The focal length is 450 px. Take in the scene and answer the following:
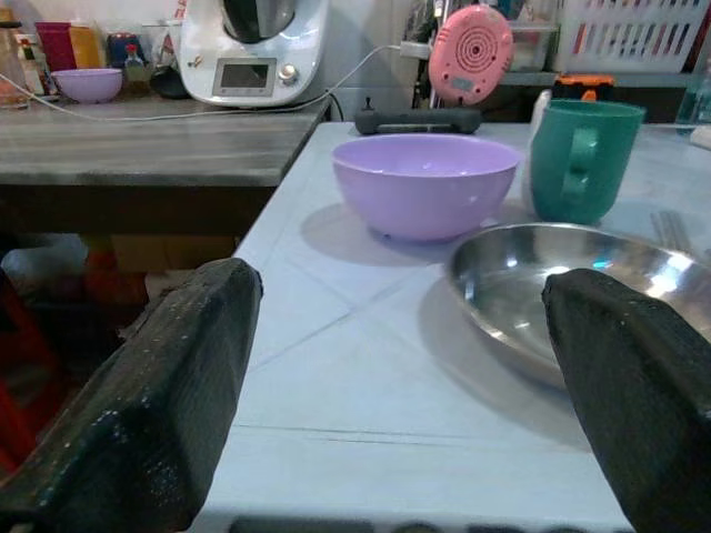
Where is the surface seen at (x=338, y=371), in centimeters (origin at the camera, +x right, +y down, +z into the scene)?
(-0.9, 5.5, 22.4)

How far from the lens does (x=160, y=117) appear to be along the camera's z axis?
813mm

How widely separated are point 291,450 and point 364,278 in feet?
0.472

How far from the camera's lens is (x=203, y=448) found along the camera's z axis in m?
0.069

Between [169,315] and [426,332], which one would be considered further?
[426,332]

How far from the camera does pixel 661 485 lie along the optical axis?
64 mm

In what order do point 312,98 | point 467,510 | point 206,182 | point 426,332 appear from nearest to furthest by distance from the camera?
1. point 467,510
2. point 426,332
3. point 206,182
4. point 312,98

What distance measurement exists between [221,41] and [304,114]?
0.228 metres

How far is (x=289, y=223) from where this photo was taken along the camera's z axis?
15.46 inches

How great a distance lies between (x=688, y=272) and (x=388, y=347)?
6.96 inches

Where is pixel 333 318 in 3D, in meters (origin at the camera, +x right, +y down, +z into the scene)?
(-0.013, 0.033, 0.264)

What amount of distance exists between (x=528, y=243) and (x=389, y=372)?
0.141 meters

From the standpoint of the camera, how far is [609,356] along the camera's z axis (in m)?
0.076

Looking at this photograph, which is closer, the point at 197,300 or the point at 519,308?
the point at 197,300

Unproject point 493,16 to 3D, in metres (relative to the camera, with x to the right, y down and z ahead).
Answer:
(0.218, -0.388, 0.714)

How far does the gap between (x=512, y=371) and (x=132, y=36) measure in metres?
1.153

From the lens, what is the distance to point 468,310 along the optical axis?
22.2cm

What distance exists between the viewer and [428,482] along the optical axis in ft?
0.557

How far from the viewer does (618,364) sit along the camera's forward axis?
7.3 cm

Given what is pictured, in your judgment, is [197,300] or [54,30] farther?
[54,30]

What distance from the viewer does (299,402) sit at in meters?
0.205

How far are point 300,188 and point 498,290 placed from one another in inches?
10.29

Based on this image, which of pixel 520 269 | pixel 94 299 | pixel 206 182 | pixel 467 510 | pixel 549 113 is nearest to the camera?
pixel 467 510
